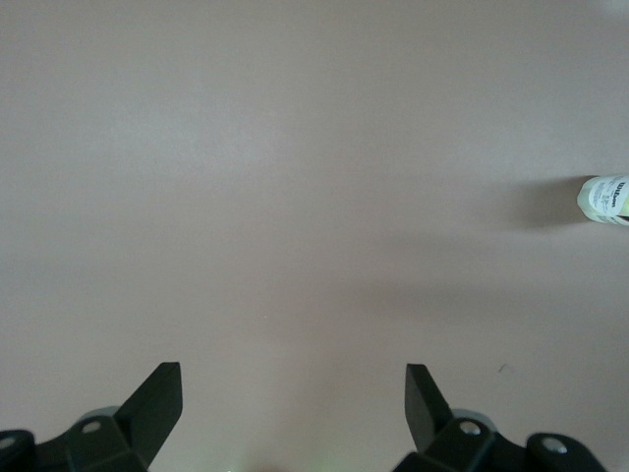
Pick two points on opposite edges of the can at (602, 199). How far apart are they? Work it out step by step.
True span ≈ 6.9 cm
Opposite edges: (602, 176), (602, 222)
Apparent span = 222 - 176 = 46 px
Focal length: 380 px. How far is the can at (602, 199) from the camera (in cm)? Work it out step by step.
Distance = focal length * true span / apparent span = 380 * 6.9 / 46 = 57.0 cm
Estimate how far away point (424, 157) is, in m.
0.601
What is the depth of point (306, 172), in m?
0.607
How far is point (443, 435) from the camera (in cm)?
10.3
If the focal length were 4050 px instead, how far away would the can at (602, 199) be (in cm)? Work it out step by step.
Distance = focal length * true span / apparent span = 4050 * 6.9 / 46 = 607.5 cm
